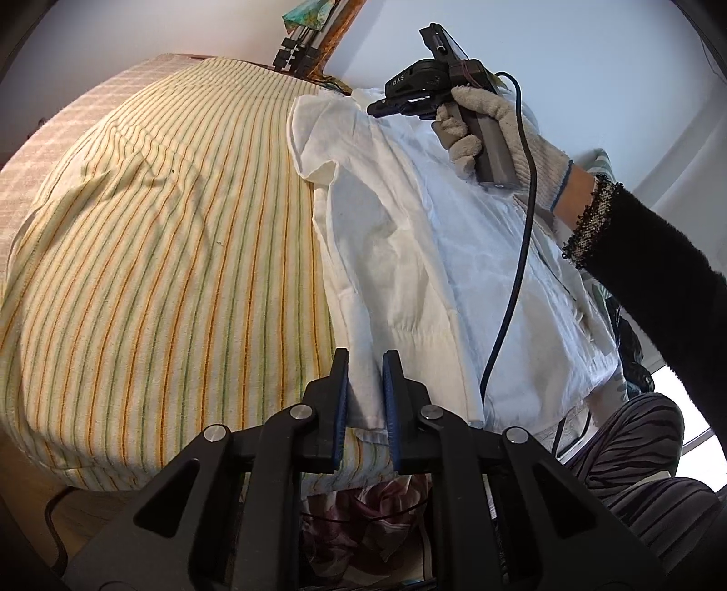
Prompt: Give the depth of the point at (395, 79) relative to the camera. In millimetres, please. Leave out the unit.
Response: 217

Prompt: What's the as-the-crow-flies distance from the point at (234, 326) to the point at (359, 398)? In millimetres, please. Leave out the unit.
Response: 67

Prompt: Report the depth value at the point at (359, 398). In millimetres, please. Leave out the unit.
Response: 116

